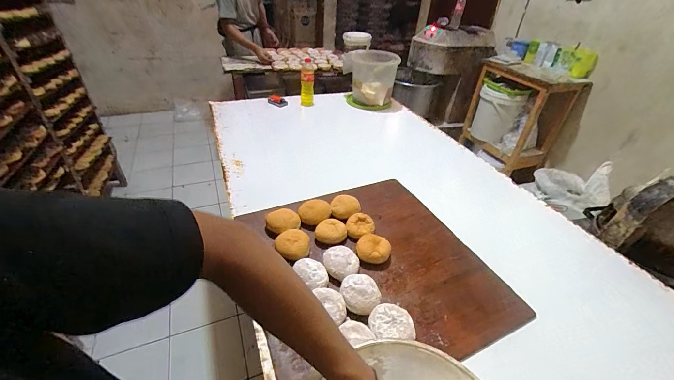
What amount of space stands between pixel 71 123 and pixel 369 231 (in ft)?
5.170

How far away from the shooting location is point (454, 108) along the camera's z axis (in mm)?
2548

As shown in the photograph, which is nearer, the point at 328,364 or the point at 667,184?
the point at 328,364

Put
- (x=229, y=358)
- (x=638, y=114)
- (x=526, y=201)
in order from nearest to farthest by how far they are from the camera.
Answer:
1. (x=526, y=201)
2. (x=229, y=358)
3. (x=638, y=114)

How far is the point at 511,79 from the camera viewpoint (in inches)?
82.12

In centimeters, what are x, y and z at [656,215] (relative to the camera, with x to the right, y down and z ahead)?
(85.0, 6.9, 80.2)

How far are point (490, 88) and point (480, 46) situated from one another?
1.380 feet

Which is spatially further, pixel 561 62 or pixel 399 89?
pixel 399 89

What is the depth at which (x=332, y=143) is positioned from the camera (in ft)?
5.972

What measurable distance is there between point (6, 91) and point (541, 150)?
2.877 m

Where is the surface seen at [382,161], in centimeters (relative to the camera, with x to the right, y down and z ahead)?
(27.3, -17.2, 179.7)

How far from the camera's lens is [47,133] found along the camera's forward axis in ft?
4.020

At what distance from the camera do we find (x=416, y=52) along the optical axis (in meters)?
2.390

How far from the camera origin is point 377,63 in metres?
1.543

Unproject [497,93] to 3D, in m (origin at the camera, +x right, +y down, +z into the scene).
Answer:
(1.155, -0.697, 2.174)

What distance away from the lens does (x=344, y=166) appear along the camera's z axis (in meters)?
1.915

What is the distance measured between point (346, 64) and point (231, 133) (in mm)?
739

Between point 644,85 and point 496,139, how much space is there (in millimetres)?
831

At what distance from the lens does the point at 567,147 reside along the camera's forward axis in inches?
84.39

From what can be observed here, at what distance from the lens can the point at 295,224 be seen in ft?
2.676

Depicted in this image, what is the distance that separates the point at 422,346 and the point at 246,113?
4.741 feet

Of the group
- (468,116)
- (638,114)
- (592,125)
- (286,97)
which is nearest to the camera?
(286,97)
